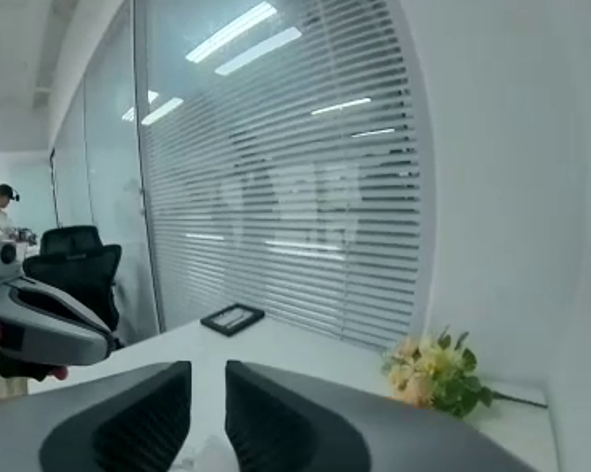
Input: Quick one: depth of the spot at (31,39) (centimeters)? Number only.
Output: 131.1
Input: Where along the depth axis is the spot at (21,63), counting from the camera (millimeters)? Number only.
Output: 1527
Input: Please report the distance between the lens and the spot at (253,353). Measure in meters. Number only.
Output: 0.547
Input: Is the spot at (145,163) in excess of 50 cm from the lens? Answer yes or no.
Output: Yes.
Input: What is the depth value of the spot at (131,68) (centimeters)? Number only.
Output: 93.3
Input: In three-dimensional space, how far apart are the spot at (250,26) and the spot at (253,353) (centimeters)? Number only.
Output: 92.7
